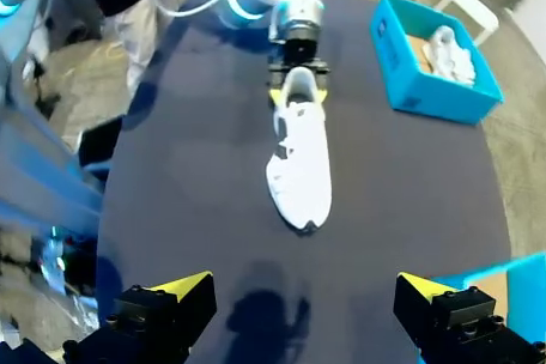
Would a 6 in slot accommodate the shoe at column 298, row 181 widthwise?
Yes
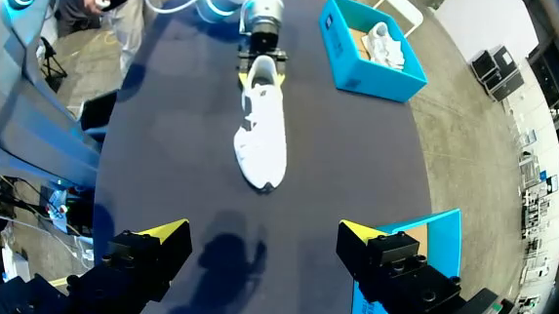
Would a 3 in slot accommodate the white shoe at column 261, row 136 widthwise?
No
